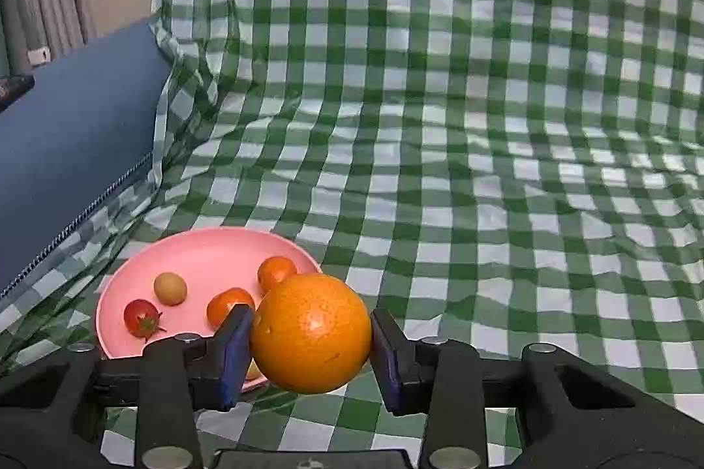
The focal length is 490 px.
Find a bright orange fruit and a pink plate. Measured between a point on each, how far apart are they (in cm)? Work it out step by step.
Bright orange fruit: pixel (312, 330), depth ≈ 11.7 cm
Pink plate: pixel (211, 259), depth ≈ 46.3 cm
Gap across the image ≈ 10.0 cm
Depth gap = 46.3 − 11.7 = 34.6 cm
Total distance = √(gap across the image² + depth gap²) = √(10.0² + 34.6²) = 36.0 cm
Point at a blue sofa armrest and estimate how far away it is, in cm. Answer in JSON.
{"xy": [76, 139], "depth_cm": 47.5}
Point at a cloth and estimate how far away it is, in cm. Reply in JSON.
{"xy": [533, 94], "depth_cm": 65.7}
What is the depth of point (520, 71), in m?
0.650
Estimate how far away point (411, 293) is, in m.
0.426
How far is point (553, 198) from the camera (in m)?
0.511
